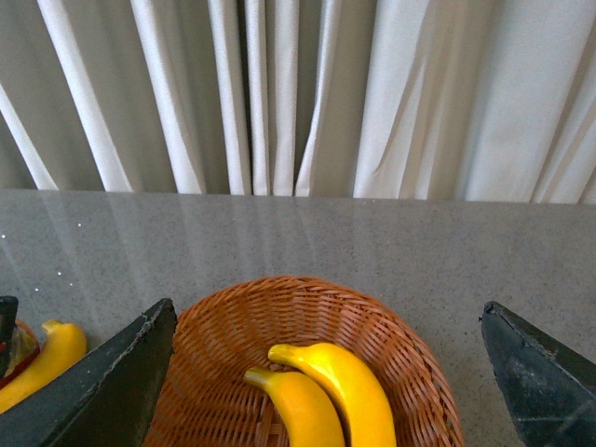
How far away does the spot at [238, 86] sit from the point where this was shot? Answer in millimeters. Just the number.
525
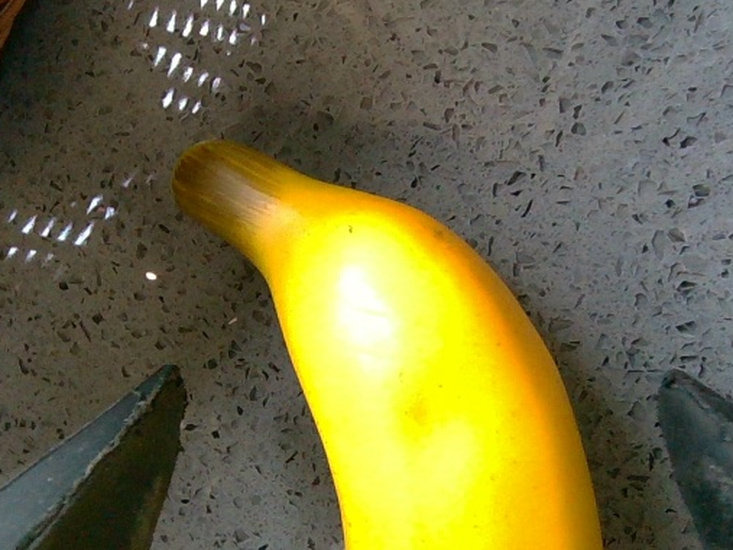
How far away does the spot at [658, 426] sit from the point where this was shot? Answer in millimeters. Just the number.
102
